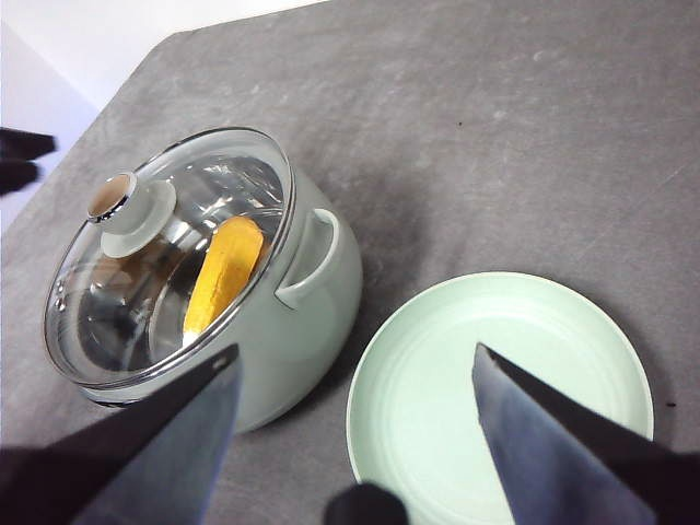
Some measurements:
Which way is the corn seen at (x=225, y=272) from the fingertips, left or right, and how far? Roughly is fine. Answer: left by 12 cm
distance gripper fingertips→the plate seen at (x=438, y=377)? Roughly is fine. Answer: about 26 cm
Advance the TCP 10 cm along its approach direction: would it remain short of the corn seen at (x=225, y=272)? Answer: yes
